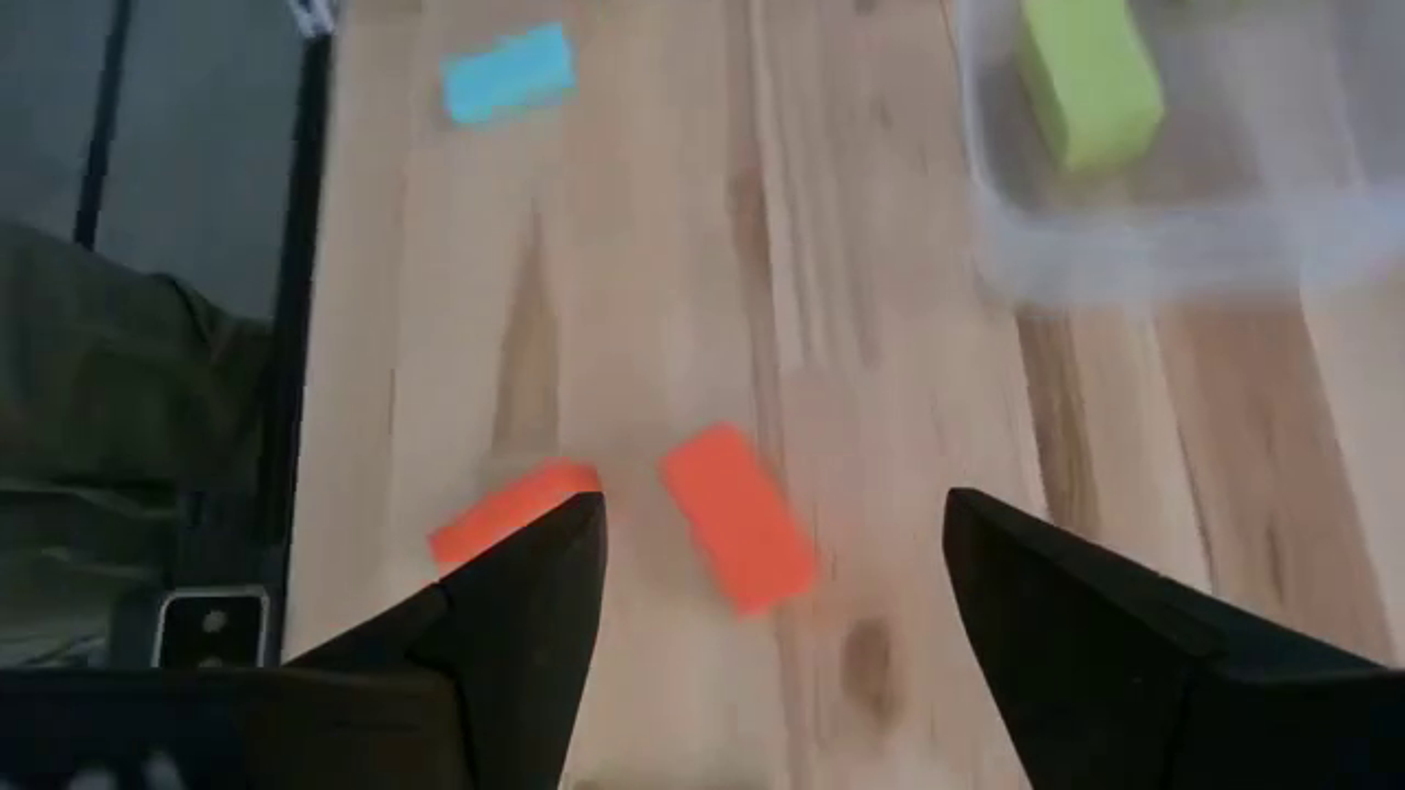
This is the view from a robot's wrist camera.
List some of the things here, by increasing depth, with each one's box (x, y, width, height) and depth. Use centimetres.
1. green block: [1019, 0, 147, 173]; 23.5 cm
2. red block: [661, 424, 156, 190]; 23.7 cm
3. clear plastic container: [957, 0, 448, 305]; 24.6 cm
4. blue block: [443, 22, 132, 103]; 34.0 cm

